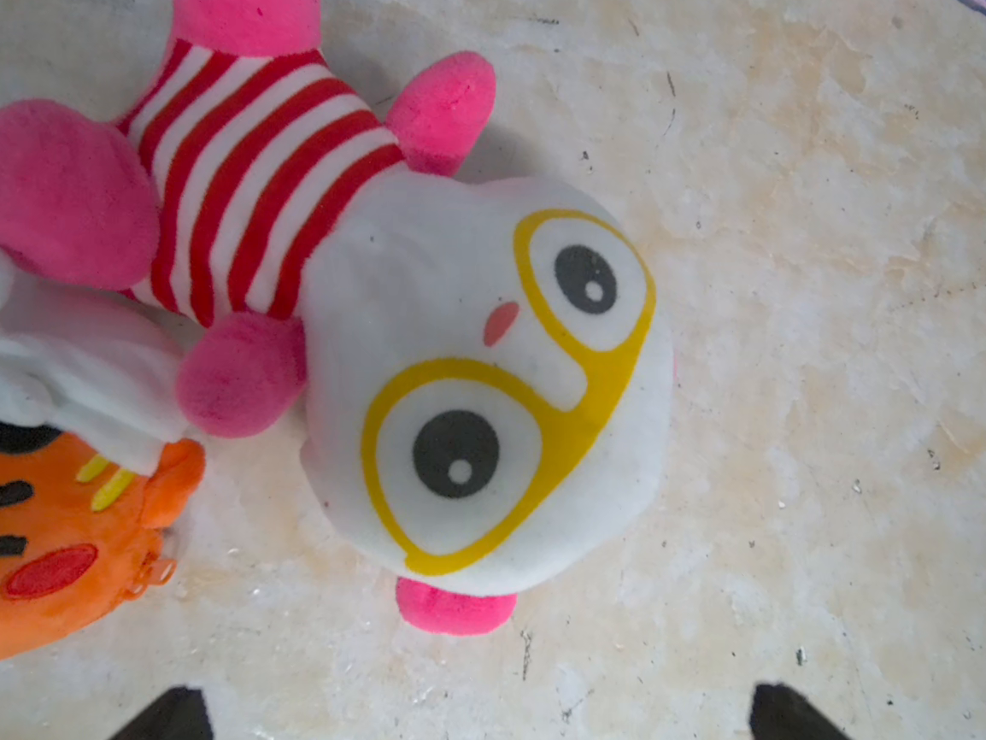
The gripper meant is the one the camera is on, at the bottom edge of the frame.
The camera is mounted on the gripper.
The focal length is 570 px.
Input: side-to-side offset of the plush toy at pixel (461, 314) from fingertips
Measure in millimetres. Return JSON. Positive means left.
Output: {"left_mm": 7}
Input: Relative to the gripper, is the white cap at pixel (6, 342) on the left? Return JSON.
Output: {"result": true}
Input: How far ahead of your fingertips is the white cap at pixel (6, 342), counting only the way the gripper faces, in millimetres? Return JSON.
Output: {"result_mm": 55}
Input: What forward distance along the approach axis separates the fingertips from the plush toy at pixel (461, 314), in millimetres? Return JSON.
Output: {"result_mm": 70}
